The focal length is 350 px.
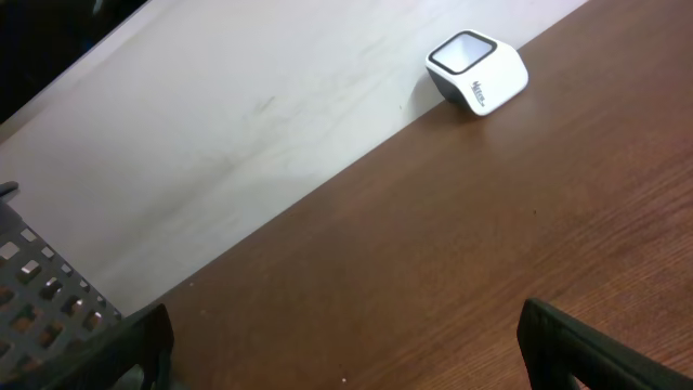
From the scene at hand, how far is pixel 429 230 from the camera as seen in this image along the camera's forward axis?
37.7 centimetres

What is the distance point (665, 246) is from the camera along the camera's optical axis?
0.228 meters

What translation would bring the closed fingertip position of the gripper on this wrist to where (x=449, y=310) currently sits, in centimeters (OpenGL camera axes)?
(8.5, -6.0, -19.2)

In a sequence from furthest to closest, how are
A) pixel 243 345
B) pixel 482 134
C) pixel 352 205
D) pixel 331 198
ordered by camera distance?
pixel 331 198, pixel 352 205, pixel 482 134, pixel 243 345

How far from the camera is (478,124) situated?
48.4cm

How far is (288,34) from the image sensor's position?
54.0cm

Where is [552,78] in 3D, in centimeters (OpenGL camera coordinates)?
(27.2, 15.6, -46.2)

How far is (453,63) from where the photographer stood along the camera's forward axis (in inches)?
19.63

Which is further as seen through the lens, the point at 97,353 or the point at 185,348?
the point at 185,348

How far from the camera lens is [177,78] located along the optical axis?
1.789 ft

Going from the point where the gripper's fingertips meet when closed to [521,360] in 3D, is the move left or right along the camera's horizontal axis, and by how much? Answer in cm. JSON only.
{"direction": "right", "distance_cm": 11.4}

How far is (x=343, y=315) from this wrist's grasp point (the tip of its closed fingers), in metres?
0.274

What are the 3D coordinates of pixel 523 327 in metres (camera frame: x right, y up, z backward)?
(0.047, -0.035, -0.093)

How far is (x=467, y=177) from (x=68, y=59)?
59.3 centimetres

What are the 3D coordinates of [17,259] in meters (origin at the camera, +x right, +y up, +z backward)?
(-0.287, -0.055, -0.303)

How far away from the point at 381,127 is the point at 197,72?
1.022ft

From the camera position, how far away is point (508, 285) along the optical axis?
0.897 feet

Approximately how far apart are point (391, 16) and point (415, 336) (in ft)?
1.555

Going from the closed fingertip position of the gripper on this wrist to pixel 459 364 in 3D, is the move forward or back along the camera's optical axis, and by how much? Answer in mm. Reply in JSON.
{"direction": "forward", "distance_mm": 153}

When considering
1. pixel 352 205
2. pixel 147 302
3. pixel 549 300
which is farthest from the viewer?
pixel 147 302

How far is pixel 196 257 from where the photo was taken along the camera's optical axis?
67.8cm

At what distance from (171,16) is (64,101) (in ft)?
0.709

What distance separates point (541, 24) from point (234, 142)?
55.5 centimetres

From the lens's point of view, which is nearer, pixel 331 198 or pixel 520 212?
pixel 520 212

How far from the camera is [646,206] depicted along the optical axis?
25.5 cm

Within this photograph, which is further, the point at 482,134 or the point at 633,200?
the point at 482,134

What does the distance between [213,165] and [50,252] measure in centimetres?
29.8
